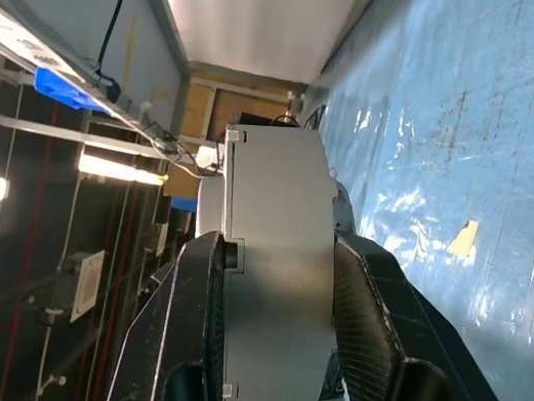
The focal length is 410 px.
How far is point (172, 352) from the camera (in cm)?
6.2
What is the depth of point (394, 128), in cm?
47.1
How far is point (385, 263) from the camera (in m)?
0.076
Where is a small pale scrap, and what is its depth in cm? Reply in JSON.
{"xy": [463, 241], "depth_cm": 27.1}
